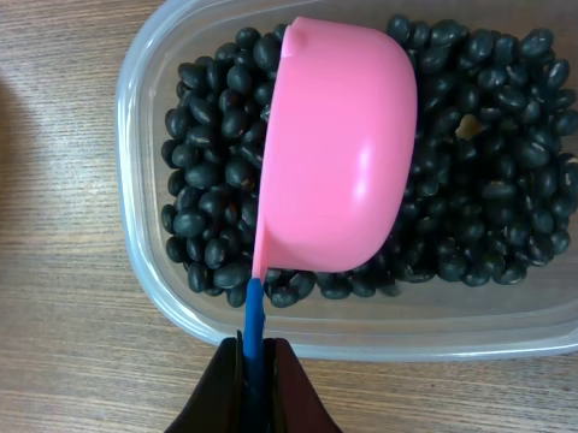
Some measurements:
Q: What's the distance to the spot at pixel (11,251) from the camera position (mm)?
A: 209 millimeters
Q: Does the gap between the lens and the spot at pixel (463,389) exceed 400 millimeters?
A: No
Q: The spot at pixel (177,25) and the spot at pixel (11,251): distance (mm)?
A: 173 millimeters
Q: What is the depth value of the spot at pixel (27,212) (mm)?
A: 205 millimeters
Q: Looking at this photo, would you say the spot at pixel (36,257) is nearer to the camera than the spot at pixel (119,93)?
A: No
